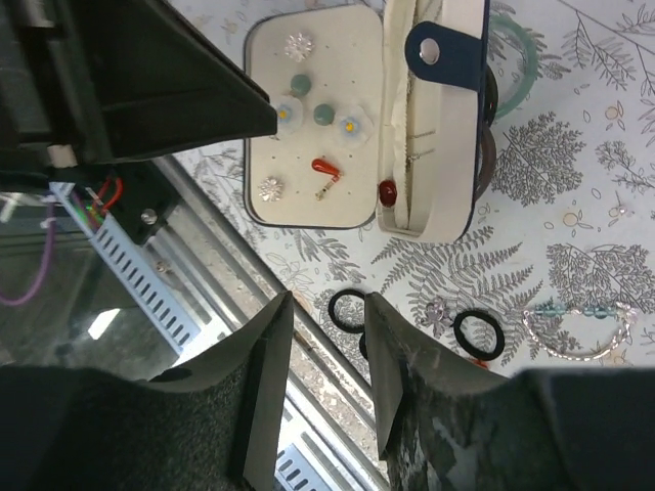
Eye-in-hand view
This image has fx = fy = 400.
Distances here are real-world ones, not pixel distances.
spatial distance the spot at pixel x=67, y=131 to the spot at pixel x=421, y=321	25.6 cm.
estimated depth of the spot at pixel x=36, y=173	30.6 cm.
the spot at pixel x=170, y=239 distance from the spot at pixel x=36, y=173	12.0 cm.
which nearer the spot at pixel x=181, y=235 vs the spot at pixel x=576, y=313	The spot at pixel x=576, y=313.
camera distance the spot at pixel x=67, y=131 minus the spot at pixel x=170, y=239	-23.7 cm.
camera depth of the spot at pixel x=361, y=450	34.1 cm.
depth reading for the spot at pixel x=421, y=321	31.3 cm.
